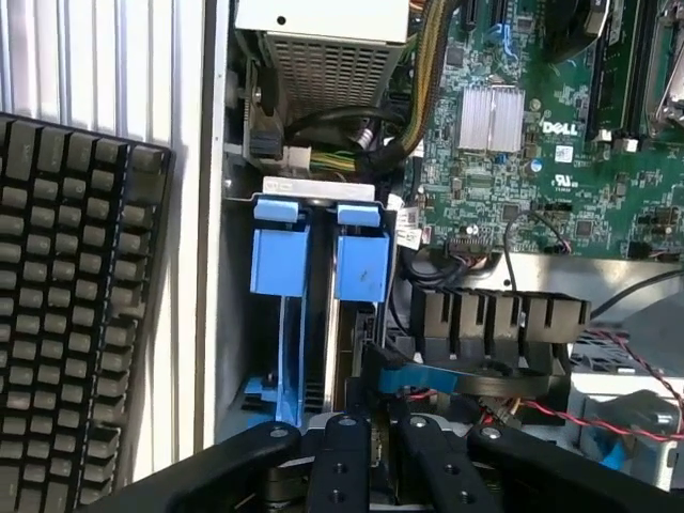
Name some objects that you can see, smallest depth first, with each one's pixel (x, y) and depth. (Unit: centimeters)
1. black yellow cable bundle: [432, 36]; 21.6 cm
2. black yellow cable bundle: [341, 161]; 23.3 cm
3. black keyboard: [82, 213]; 28.8 cm
4. silver heatsink: [492, 119]; 29.7 cm
5. green motherboard: [613, 200]; 31.4 cm

